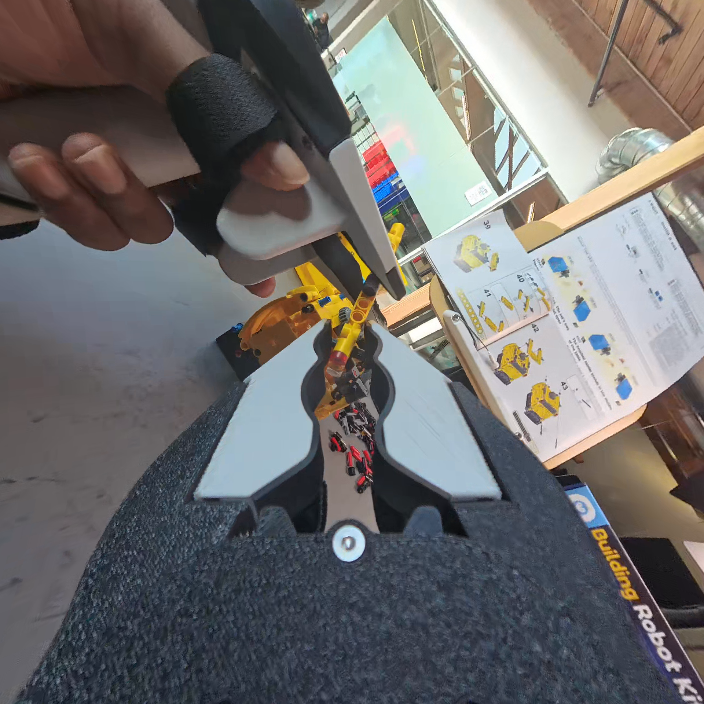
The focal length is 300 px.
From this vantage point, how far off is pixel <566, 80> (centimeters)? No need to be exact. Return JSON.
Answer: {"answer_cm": 332}
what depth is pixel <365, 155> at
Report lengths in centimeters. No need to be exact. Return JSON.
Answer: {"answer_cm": 480}
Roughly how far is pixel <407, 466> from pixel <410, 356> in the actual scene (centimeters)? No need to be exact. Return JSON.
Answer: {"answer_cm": 5}
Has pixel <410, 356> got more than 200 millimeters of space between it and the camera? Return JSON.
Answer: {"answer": false}
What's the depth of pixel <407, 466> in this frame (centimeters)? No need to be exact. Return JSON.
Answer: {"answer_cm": 7}
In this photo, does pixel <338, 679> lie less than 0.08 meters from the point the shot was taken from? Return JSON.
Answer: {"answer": true}
